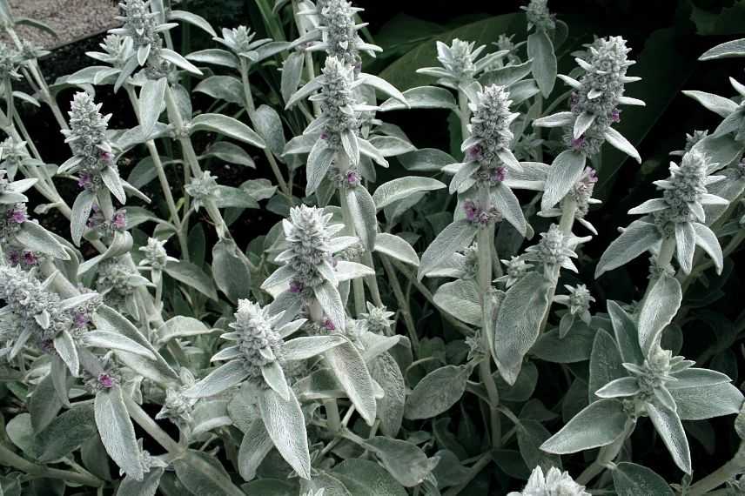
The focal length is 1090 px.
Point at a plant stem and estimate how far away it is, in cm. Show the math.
Pixel: (252, 122)
Edge pixels: (240, 57), (289, 195)
Size in the image = √((289 - 240)² + (195 - 57)²) = 146 px
Physical size ≈ 14.7 cm
Depth = focal length · physical size / size in the image = 1090 · 14.7 / 146 = 109.7 cm
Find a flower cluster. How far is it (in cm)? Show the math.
Pixel: (598, 94)
Edge pixels: (581, 150), (615, 36)
Size in the image = √((615 - 581)² + (150 - 36)²) = 119 px
Physical size ≈ 8.2 cm
Depth = focal length · physical size / size in the image = 1090 · 8.2 / 119 = 75.1 cm
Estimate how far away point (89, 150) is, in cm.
78.4
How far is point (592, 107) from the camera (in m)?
0.750
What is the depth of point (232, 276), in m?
1.014
